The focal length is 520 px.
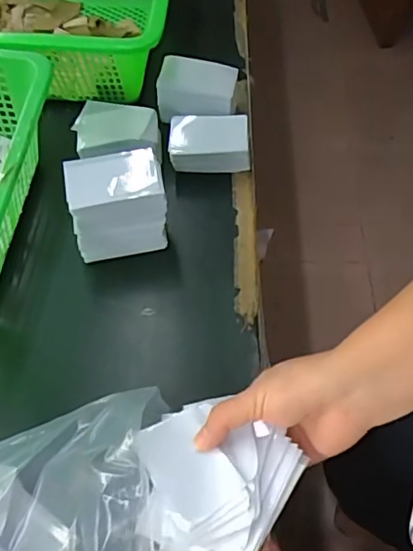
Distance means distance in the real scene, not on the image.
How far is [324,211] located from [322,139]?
0.219m

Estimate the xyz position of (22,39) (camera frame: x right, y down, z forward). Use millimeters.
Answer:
(-194, -250, 542)

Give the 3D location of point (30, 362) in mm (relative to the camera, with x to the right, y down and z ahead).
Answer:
(-186, 92, 551)

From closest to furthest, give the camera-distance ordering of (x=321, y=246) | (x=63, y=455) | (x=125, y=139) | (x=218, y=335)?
(x=63, y=455), (x=218, y=335), (x=125, y=139), (x=321, y=246)

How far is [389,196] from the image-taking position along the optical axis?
1.500 meters

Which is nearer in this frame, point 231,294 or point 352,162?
point 231,294

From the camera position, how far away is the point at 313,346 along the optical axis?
145.3cm

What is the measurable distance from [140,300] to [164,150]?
18.3cm

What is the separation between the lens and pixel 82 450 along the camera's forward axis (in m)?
0.385

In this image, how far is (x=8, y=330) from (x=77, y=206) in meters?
0.166

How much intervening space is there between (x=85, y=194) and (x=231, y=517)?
303mm

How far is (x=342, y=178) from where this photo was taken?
4.914 feet

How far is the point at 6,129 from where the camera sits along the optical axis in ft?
1.997

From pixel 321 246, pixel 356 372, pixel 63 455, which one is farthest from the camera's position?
pixel 321 246

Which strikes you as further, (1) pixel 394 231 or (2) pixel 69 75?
(1) pixel 394 231

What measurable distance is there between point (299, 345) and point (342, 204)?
41.6 centimetres

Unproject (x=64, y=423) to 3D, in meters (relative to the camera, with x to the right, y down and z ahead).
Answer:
(-0.112, 0.117, 0.412)

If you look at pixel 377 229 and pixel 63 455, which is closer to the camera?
pixel 63 455

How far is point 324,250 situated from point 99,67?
0.965 meters

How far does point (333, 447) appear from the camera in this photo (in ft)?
1.222

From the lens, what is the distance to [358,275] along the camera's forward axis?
4.685 ft

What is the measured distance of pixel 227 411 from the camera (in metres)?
0.373

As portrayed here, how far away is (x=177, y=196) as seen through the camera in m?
0.611
